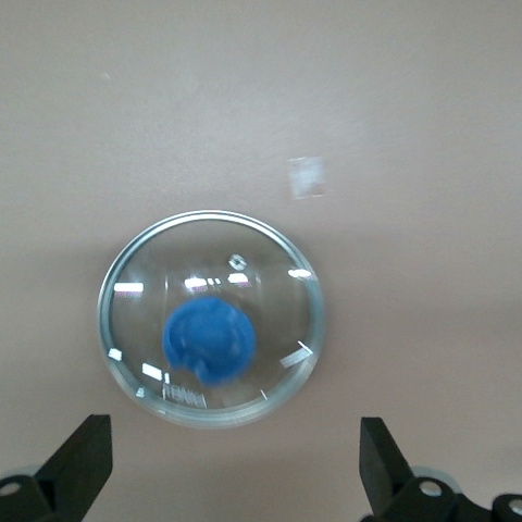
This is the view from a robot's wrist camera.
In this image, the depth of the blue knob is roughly 27.7 centimetres.
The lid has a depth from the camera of 27.7 centimetres.
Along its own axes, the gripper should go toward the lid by 2.5 centimetres left and 2.6 centimetres up.
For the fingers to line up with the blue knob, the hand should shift 2.6 centimetres left.
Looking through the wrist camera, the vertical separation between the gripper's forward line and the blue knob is 0.5 centimetres up.
